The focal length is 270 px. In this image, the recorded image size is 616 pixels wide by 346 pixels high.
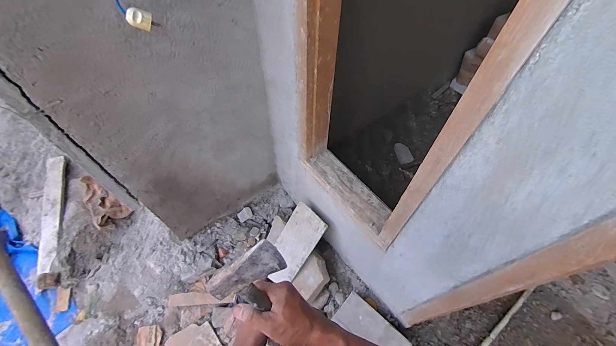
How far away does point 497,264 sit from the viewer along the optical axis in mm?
550

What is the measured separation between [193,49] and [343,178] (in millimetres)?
637

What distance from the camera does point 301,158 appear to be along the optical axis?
1.091m

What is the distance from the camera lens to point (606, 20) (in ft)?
0.883

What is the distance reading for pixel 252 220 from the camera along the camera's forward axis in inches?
58.54

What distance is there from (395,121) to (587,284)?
4.062 feet

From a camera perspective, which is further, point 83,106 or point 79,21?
point 83,106

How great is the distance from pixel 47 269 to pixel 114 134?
1.123 m

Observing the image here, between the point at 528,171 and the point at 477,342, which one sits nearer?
the point at 528,171

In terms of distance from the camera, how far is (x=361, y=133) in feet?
5.862

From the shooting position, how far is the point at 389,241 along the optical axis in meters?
0.864

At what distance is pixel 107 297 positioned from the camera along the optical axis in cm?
135.7

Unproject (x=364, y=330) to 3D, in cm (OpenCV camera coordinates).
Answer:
(23.2, 64.9, 112.7)

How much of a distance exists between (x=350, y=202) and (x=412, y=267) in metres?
0.285

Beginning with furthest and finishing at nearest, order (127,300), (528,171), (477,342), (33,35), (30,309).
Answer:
(127,300)
(477,342)
(30,309)
(33,35)
(528,171)

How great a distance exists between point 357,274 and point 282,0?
112.9cm

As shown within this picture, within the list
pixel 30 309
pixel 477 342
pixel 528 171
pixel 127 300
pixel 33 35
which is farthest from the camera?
pixel 127 300

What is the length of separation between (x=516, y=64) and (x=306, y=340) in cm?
44.3

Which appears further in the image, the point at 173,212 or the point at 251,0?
the point at 173,212

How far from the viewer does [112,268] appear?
1.410 meters

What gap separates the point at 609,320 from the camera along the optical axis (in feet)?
3.979

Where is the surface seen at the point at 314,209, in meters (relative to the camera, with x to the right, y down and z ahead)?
(0.030, 0.167, 1.266)

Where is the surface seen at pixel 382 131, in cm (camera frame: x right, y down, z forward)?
(47.9, -26.8, 177.5)
